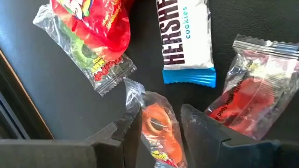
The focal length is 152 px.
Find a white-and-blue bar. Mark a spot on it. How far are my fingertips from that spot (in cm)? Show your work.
Where the fingertips would meet: at (164, 111), depth ≈ 11.0 cm
White-and-blue bar: at (184, 39), depth ≈ 8.6 cm
Ahead = object depth - fingertip depth = 8.6 - 11.0 = -2.4 cm
Right of the fingertips ≈ 0.9 cm
Down from the fingertips ≈ -4.5 cm
Straight-line distance = sqrt(ahead^2 + right^2 + down^2) = sqrt((-2.4)^2 + 0.9^2 + (-4.5)^2) = 5.2 cm
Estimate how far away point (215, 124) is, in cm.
7.3
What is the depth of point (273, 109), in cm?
8.6
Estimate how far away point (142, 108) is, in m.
0.109
